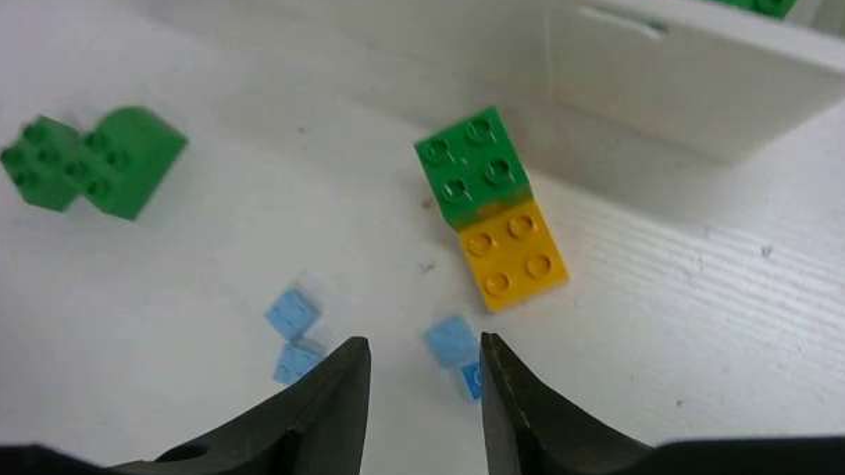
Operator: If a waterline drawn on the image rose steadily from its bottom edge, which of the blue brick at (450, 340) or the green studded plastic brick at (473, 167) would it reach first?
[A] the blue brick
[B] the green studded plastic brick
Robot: A
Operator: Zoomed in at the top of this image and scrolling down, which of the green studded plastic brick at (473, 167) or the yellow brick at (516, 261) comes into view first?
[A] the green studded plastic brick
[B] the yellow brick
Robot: A
